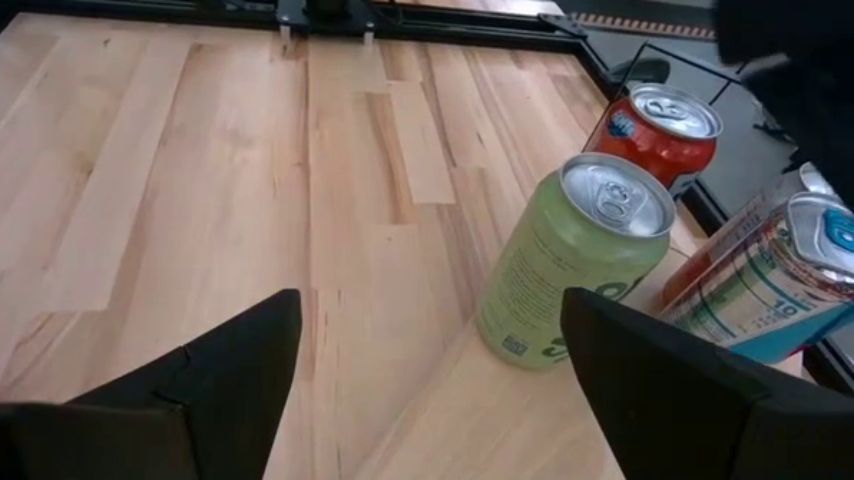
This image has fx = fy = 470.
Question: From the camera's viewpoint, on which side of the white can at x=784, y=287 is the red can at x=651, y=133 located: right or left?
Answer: left

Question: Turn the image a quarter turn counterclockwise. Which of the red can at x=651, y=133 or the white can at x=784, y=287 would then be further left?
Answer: the red can

